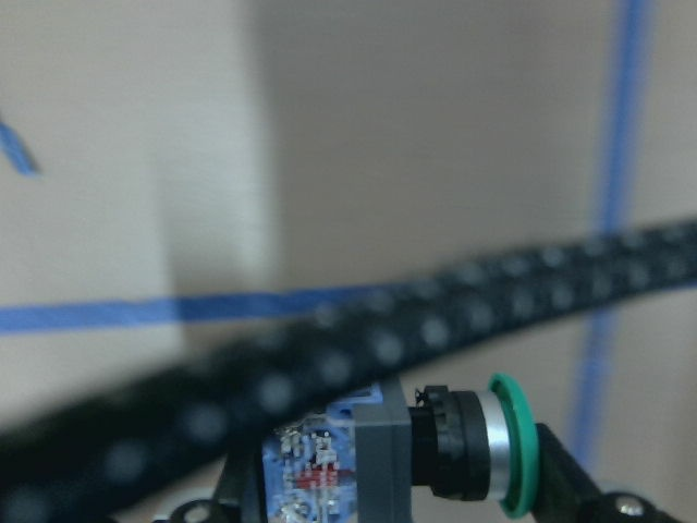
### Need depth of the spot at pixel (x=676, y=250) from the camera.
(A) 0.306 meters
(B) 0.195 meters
(B)

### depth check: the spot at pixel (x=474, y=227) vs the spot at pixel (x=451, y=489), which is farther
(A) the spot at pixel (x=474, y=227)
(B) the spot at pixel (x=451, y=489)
(A)

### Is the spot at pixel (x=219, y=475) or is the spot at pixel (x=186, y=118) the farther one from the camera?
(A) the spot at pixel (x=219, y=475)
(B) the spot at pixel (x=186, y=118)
(B)

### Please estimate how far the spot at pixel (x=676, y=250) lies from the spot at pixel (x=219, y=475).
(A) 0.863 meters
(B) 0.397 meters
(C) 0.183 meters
(C)

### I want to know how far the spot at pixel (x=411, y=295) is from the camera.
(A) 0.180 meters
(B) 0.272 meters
(A)

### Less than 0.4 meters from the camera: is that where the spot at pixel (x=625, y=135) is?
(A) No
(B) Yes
(B)

